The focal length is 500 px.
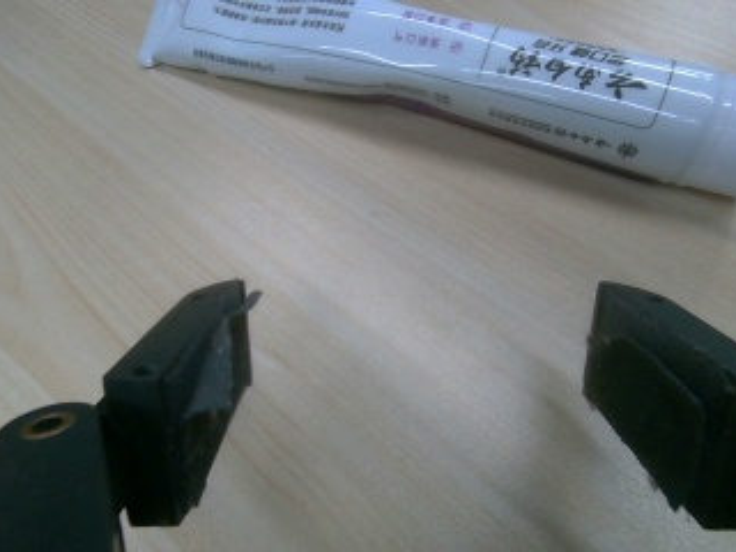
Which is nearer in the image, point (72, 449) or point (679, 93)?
point (72, 449)

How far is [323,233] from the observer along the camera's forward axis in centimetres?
14.2

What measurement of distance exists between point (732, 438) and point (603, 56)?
9.9 centimetres

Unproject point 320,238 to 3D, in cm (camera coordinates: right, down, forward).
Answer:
(-1.3, -1.1, 14.2)

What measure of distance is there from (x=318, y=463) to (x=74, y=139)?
0.134 metres

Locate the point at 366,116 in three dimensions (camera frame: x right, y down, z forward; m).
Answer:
(0.000, -0.052, 0.161)

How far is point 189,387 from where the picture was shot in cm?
6.9

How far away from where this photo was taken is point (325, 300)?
0.437 feet

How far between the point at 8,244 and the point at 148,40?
3.36 inches

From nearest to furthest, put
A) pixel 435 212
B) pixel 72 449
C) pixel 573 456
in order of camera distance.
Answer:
pixel 72 449
pixel 573 456
pixel 435 212

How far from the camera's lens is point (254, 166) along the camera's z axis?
15.5 centimetres

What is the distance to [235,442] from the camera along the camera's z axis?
0.118 m

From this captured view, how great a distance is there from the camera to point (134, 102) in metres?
0.172

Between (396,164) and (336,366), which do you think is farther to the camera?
(396,164)

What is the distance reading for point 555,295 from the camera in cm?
12.8

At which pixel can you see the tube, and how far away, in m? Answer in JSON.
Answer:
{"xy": [484, 79], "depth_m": 0.130}

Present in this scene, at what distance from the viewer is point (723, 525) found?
6.5 cm

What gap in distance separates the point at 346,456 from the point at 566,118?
0.328 ft
